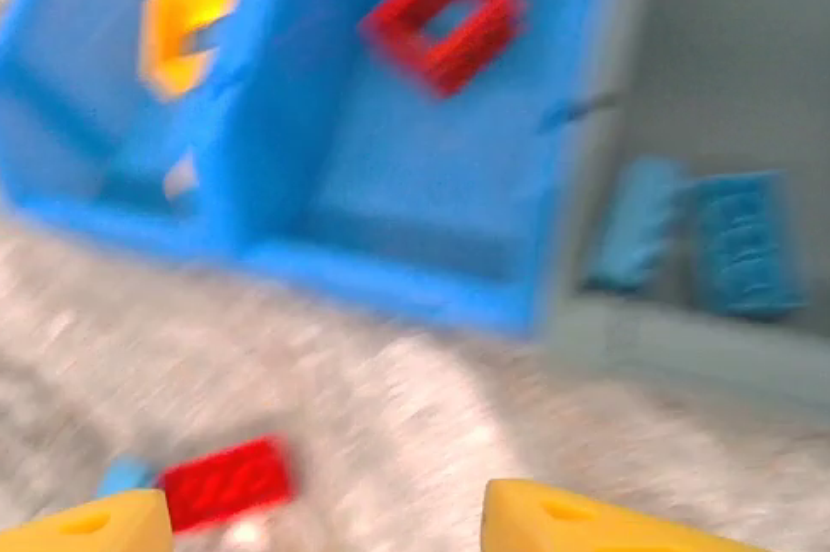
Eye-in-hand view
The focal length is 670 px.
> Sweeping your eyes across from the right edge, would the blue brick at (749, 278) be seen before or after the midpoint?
before
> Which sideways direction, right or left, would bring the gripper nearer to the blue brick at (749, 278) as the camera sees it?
right
